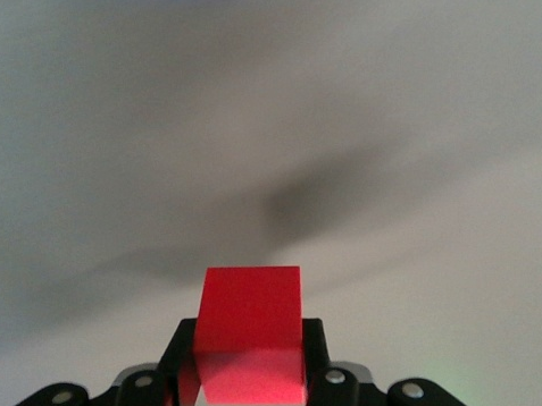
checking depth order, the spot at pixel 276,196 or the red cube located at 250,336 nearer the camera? the red cube located at 250,336
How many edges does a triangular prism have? Nine edges
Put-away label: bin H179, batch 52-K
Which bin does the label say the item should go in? The label says it should go in bin H179.
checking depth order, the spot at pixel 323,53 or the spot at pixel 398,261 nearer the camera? the spot at pixel 323,53
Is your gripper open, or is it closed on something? It is closed on a block.
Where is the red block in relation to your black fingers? Between them
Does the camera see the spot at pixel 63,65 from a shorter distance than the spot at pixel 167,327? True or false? true
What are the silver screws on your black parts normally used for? They are used to fasten parts together.
